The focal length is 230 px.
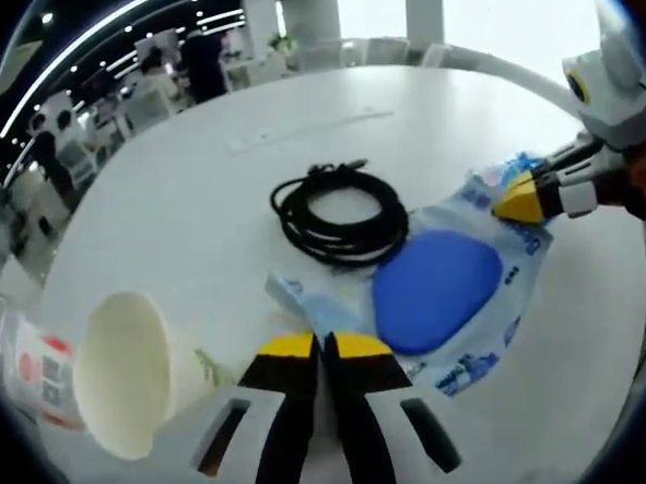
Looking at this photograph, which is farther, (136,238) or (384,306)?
(136,238)

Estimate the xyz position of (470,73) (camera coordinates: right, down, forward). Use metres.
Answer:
(0.873, -0.976, 0.881)

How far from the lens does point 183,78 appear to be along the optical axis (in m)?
1.71

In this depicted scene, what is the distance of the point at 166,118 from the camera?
164.3 centimetres

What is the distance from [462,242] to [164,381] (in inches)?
9.53

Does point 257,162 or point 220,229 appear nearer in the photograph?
point 220,229

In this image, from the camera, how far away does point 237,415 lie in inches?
2.06

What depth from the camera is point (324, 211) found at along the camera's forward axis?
8.10 inches

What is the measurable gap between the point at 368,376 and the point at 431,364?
61mm

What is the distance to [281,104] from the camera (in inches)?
17.95

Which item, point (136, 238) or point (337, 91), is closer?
point (136, 238)

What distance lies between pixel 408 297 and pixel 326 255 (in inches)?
2.45

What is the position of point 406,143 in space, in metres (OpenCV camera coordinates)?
(0.112, -0.131, 0.278)

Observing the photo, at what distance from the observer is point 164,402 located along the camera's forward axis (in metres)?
0.10

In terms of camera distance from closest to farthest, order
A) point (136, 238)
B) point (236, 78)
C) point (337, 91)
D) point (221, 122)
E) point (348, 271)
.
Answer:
point (348, 271) → point (136, 238) → point (221, 122) → point (337, 91) → point (236, 78)

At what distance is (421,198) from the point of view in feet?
0.67

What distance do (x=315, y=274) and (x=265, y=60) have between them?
3.01 meters

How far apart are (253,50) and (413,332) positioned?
571.4 cm

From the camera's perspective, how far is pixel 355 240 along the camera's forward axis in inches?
6.32

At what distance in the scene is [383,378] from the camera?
69mm

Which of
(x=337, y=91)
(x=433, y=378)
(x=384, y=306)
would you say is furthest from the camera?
(x=337, y=91)

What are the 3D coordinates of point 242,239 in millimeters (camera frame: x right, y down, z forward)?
(-70, -2, 194)

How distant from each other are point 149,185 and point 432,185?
410 millimetres
